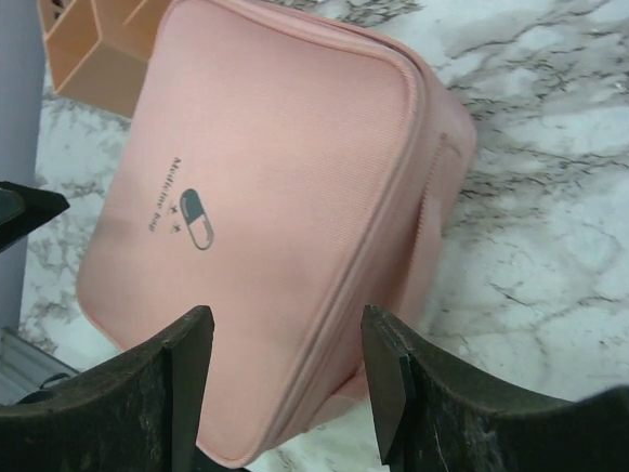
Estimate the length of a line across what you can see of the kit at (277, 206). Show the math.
Actual size ≈ 24.6 cm
Edge pixels: (210, 455), (328, 20)
Apparent size = sqrt((328 - 210)^2 + (455 - 20)^2) = 451 px
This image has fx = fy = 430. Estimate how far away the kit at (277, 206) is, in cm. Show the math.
Distance = focal length * actual size / apparent size = 430 * 24.6 / 451 = 23.5 cm
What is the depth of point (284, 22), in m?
0.227
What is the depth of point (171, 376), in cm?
10.1
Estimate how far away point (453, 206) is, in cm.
26.1
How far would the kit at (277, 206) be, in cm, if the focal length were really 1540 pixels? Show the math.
Distance = focal length * actual size / apparent size = 1540 * 24.6 / 451 = 84.0 cm
